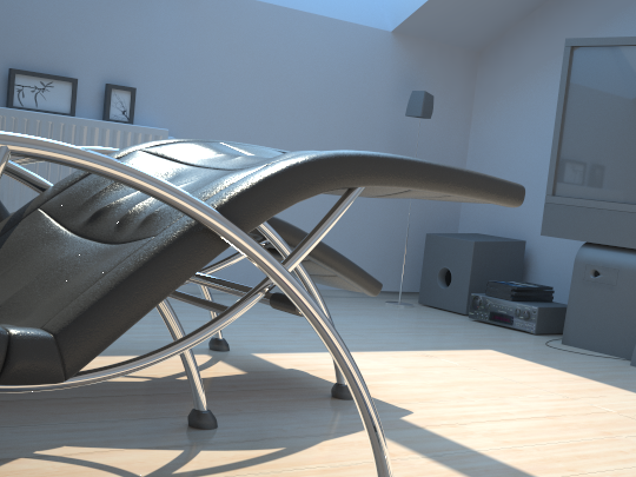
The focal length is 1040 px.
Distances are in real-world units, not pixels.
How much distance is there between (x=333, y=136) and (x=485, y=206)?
1.06 m

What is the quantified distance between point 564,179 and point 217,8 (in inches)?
74.8

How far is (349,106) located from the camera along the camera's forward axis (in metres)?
5.78

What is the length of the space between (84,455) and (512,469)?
1.01 meters

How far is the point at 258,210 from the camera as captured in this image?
181 centimetres

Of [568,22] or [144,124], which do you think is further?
[568,22]

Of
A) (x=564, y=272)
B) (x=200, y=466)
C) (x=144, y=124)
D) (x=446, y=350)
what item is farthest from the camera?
(x=564, y=272)

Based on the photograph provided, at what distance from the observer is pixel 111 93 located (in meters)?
4.94

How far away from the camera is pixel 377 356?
3.99 m

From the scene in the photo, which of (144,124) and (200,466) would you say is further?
(144,124)

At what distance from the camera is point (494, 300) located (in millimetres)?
5293

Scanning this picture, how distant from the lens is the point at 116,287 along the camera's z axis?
1.69 meters

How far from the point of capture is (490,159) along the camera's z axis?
20.2 feet

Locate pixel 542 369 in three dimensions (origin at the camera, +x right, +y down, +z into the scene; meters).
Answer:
(0.89, 0.52, 4.07)

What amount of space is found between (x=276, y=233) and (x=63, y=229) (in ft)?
2.96

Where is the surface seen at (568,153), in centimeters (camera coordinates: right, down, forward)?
(120, -41, 496)

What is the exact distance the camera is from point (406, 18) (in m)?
5.78

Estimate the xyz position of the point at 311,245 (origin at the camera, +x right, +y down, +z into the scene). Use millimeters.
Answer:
(-11, 13, 1915)

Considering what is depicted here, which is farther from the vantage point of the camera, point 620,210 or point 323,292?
point 323,292

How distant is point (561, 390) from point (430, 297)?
219 cm

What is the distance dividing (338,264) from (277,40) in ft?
8.42

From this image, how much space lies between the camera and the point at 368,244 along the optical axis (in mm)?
5958

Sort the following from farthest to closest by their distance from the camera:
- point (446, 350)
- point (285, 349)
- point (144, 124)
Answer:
1. point (144, 124)
2. point (446, 350)
3. point (285, 349)
